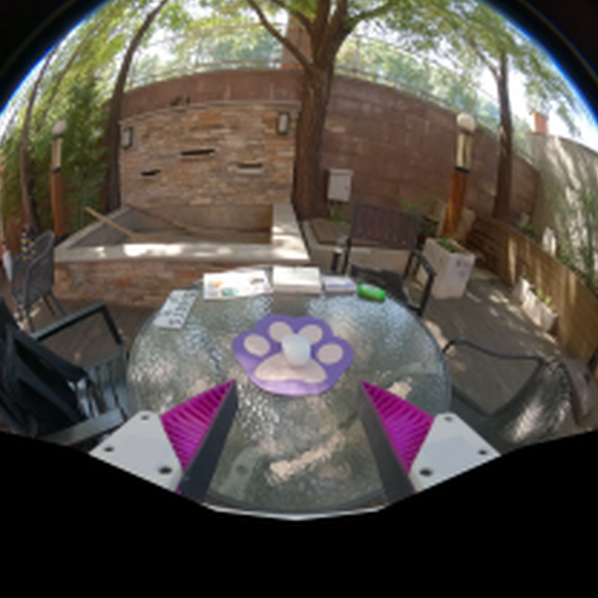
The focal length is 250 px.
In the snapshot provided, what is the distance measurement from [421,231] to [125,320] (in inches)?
153.23

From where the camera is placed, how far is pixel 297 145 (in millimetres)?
2790

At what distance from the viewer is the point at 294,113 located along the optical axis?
2550 mm

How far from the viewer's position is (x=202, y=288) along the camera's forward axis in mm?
750

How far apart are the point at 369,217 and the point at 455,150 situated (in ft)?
10.673

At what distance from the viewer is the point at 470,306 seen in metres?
2.254

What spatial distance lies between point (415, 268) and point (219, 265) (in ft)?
7.231

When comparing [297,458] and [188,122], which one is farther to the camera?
[188,122]

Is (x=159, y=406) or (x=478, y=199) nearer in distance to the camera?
(x=159, y=406)

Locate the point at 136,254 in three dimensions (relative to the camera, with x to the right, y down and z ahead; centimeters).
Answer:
(-120.3, -32.3, 156.0)

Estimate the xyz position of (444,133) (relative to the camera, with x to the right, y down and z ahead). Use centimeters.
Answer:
(239.3, -267.9, 288.7)

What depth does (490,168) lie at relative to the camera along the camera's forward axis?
314.5 centimetres

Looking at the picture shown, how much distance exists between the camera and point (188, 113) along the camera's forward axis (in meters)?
2.367

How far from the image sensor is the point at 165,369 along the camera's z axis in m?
0.469

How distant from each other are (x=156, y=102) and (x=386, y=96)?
340.2 cm

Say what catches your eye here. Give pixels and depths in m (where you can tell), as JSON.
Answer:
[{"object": "round glass table", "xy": [406, 360]}, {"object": "tree", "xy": [320, 87], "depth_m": 2.209}, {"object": "brick wall", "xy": [219, 145], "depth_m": 2.705}]

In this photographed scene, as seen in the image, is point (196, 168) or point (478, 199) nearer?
point (196, 168)

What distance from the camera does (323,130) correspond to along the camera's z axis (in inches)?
105.04
